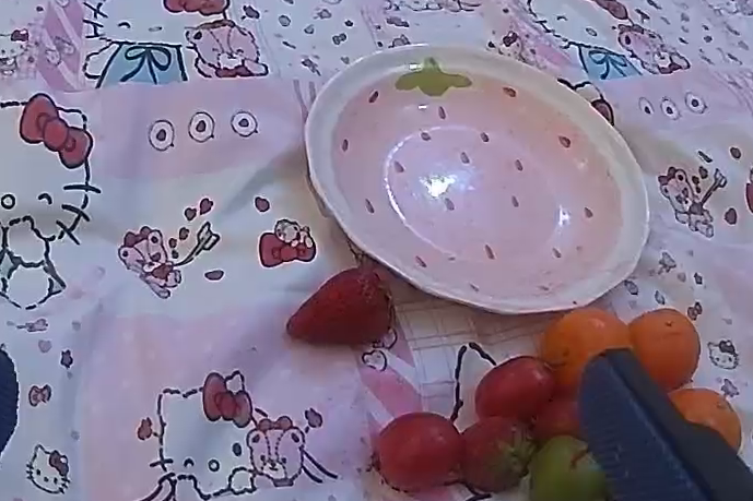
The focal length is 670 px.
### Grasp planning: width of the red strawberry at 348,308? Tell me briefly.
Best guess: 1.5 inches.

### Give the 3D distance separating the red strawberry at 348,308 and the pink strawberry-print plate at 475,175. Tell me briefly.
Roughly 5.7 inches in a straight line.

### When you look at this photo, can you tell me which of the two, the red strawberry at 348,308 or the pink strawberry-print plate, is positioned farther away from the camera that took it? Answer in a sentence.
It's the pink strawberry-print plate.

